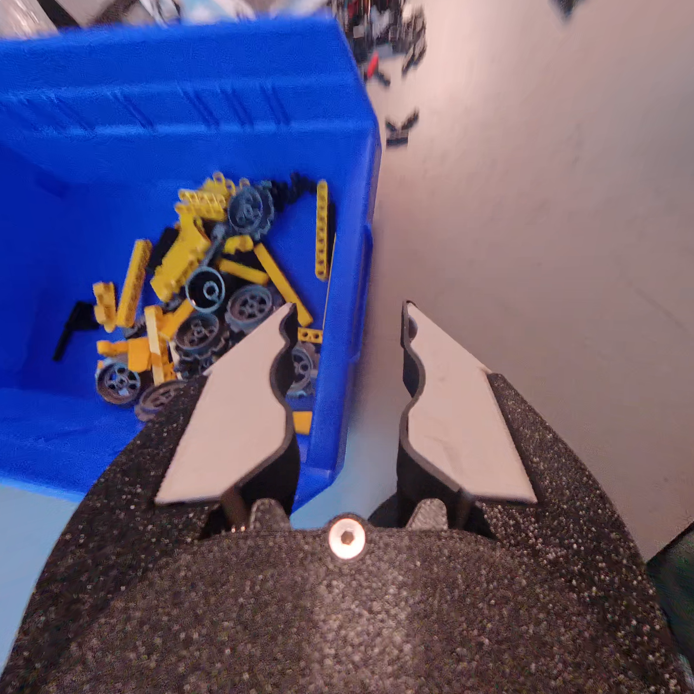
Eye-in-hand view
Compute the depth of the spot at x=280, y=445 in camera coordinates.
a. 0.035 m
b. 0.017 m
c. 0.073 m
Answer: c. 0.073 m
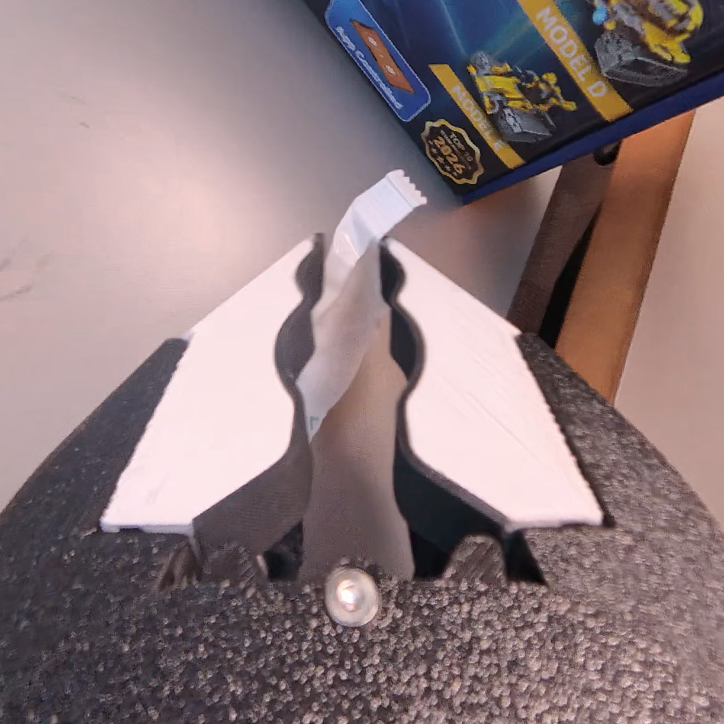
Compute the depth of the spot at x=663, y=249 in camera coordinates.
a. 0.090 m
b. 0.168 m
Answer: b. 0.168 m
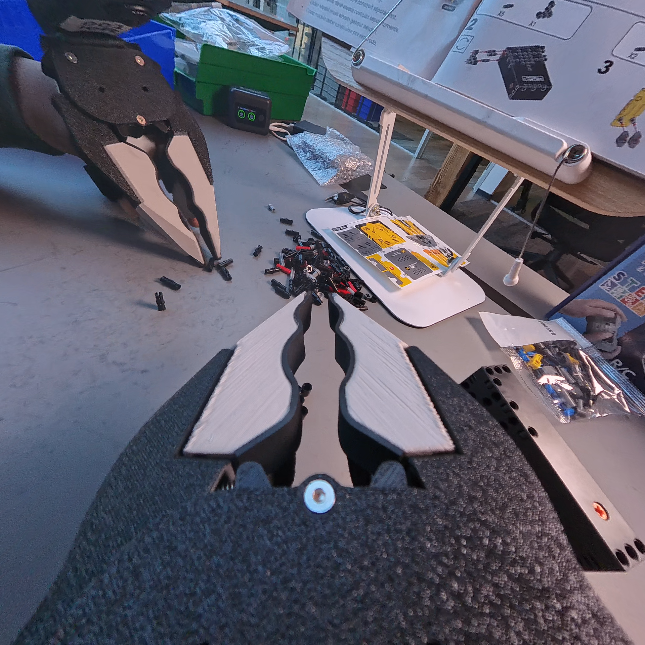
Compute the depth of the spot at x=300, y=0 in camera coordinates.
a. 0.154 m
b. 0.049 m
c. 0.272 m
d. 0.087 m
Answer: c. 0.272 m
